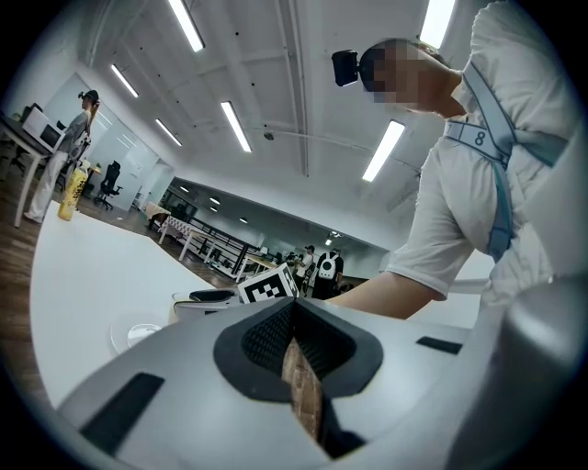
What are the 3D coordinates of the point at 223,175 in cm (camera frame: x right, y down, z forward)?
(-225.9, -188.8, 401.1)

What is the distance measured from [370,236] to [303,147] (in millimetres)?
2519

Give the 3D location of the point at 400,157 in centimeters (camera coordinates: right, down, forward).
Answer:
(180.8, -131.1, 184.7)

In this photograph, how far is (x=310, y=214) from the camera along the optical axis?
3.37m

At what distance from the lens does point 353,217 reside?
321.7 cm

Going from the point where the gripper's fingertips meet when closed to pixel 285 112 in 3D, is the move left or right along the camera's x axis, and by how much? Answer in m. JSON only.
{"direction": "left", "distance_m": 0.173}

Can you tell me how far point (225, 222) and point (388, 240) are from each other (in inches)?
223.06

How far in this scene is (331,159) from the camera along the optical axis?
2753 millimetres

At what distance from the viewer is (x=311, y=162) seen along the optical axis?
10.175ft

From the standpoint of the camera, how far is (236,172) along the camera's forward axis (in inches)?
156.30

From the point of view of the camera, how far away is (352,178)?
299.0 cm

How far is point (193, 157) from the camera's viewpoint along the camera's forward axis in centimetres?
448.2

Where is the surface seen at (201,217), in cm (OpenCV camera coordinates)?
(-416.9, -77.5, 559.9)

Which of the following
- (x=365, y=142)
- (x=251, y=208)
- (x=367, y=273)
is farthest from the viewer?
(x=251, y=208)

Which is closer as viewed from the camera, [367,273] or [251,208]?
[367,273]

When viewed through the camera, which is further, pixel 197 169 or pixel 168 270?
pixel 197 169

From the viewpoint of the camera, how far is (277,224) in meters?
5.12

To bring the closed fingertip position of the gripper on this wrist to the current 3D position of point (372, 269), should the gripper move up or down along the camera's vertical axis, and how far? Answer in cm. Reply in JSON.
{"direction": "down", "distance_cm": 106.8}

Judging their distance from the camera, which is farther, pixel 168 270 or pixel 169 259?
pixel 169 259

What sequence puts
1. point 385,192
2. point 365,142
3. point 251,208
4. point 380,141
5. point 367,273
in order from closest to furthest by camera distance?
point 380,141 < point 365,142 < point 385,192 < point 367,273 < point 251,208

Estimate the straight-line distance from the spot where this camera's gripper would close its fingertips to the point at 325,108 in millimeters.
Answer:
2705

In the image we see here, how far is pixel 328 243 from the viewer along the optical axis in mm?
4819

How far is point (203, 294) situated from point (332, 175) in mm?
3563

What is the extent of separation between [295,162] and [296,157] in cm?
20.7

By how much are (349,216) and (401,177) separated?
144.1cm

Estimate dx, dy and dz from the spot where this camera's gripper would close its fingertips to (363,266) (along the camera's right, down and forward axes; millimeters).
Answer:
(2499, 1124, 4533)

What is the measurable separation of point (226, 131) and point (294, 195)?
2.58 metres
